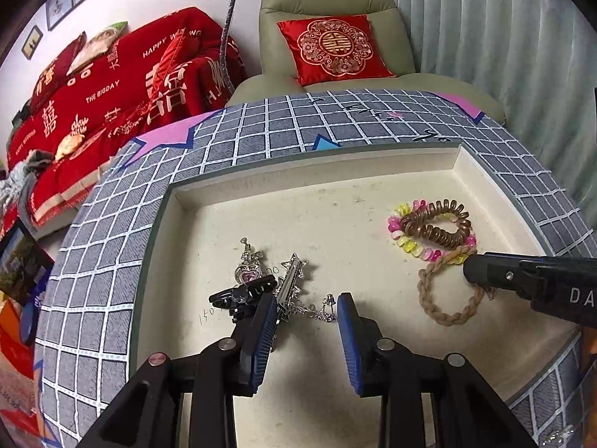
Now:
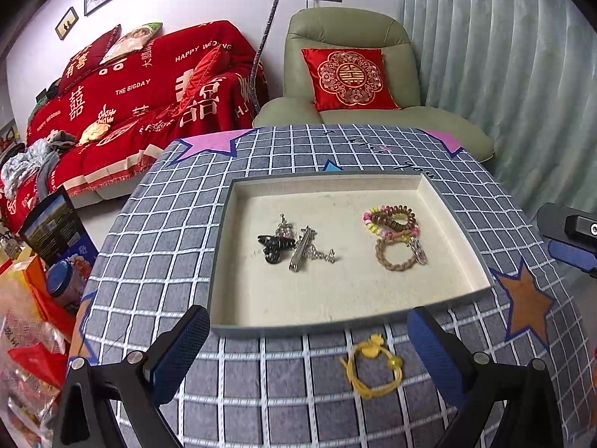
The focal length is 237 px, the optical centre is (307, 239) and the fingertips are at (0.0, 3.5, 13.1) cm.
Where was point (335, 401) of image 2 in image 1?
out of view
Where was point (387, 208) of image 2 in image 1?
[424, 205]
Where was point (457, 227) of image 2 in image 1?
[523, 225]
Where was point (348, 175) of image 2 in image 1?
[350, 154]
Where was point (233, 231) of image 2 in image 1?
[174, 271]
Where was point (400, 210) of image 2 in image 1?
[446, 209]
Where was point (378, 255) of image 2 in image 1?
[424, 302]
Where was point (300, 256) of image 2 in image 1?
[279, 319]
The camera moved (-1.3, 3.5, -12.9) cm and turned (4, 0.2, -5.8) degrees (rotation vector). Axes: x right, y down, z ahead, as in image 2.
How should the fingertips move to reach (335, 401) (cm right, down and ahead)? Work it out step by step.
Match in image 1: out of view, so can't triangulate
Estimated depth ≈ 16.4 cm
Right of the camera ≈ 2.3 cm
Down from the camera ≈ 13.6 cm
From the fingertips = (right, down, depth) − fingertips = (2.3, 13.6, 16.4) − (0.0, 3.5, 13.1) = (2.3, 10.1, 3.3) cm
If I closed now, would that point be between the fingertips? no
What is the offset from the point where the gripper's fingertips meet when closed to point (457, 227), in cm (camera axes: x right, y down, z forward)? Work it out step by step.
Match in image 1: (523, 225)
Lens distortion: too large to triangulate
Estimated depth ≈ 26.1 cm
Right of the camera ≈ 19.3 cm
Down from the camera ≈ -1.5 cm
From the fingertips = (right, down, depth) − fingertips = (19.3, -1.5, 26.1) − (0.0, 3.5, 13.1) = (19.3, -5.0, 13.0) cm
If I closed now, would that point be between the fingertips? no
